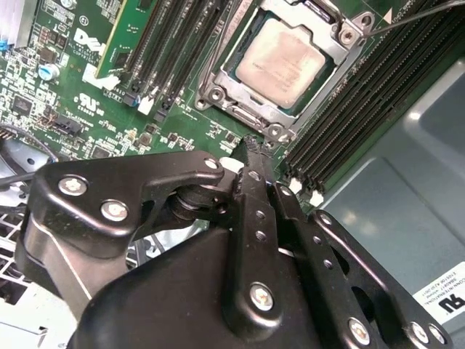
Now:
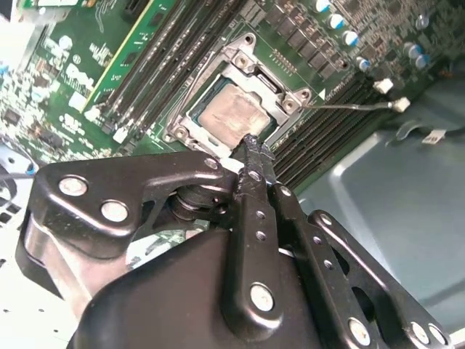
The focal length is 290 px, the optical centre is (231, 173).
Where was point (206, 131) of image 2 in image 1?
[247, 88]
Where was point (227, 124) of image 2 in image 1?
[272, 74]
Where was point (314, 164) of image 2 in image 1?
[384, 112]
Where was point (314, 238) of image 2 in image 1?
on the gripper
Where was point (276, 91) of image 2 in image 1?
[329, 21]
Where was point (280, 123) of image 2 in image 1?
[337, 62]
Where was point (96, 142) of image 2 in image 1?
[119, 123]
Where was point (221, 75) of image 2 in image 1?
[260, 8]
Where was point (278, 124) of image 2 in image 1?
[336, 64]
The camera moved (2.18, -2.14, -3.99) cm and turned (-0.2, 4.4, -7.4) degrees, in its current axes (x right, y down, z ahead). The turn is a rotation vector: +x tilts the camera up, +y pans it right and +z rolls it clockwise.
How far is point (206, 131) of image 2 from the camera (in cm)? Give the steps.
Same point in image 1: (247, 88)
Lens distortion: small
Corrected for the turn = (247, 88) rotated by (0.2, -4.4, 7.4) degrees = (236, 88)
Shift in y = 88 − 131 = -43 px
Pixels from centre = 88 − 173 = -85 px
Depth = (focal length × move down − pixels from centre × move ahead) / shift = (290 × (-2.14) − (-85) × (-3.99)) / (-43) = (-620.6 − 339.15) / (-43) = -959.75 / (-43) = 22.3 cm
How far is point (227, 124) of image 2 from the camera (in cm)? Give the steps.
Same point in image 1: (272, 74)
Lens distortion: small
Corrected for the turn = (272, 74) rotated by (0.2, -4.4, 7.4) degrees = (262, 78)
Shift in y = 78 − 124 = -46 px
Pixels from centre = 78 − 173 = -95 px
Depth = (focal length × move down − pixels from centre × move ahead) / shift = (290 × (-2.14) − (-95) × (-3.99)) / (-46) = (-620.6 − 379.05) / (-46) = -999.65 / (-46) = 21.7 cm
